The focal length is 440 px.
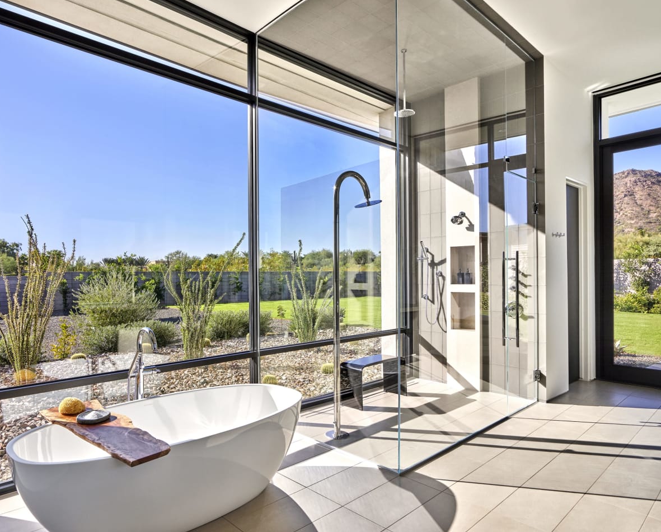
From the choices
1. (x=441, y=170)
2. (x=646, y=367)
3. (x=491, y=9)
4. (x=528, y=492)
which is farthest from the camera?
(x=646, y=367)

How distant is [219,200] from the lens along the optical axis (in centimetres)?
352

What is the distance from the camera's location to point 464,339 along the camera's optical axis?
3057mm

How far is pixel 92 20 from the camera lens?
2.90 m

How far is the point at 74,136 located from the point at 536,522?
3.46m

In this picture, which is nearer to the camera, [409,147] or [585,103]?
[409,147]

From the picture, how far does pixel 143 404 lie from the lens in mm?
2684

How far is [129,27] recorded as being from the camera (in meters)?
3.07

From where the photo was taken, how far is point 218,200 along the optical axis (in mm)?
3521

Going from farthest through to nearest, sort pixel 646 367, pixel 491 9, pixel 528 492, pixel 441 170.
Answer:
pixel 646 367 > pixel 491 9 > pixel 441 170 > pixel 528 492

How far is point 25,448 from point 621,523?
2.93 meters

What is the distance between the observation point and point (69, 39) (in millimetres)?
2792

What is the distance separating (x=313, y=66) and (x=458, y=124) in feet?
3.96

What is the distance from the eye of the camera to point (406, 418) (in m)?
2.71

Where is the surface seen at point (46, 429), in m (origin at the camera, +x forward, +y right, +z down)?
(2.19, -1.45, 0.84)

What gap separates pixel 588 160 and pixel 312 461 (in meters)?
4.42

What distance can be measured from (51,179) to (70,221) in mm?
272

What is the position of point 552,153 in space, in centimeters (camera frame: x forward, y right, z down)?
(439, 219, -111)

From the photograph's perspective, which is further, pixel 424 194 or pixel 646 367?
pixel 646 367

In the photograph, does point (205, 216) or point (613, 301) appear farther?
point (613, 301)

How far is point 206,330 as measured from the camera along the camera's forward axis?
135 inches

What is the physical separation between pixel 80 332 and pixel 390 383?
2.02 metres

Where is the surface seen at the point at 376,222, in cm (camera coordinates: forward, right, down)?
(287, 30, -28)
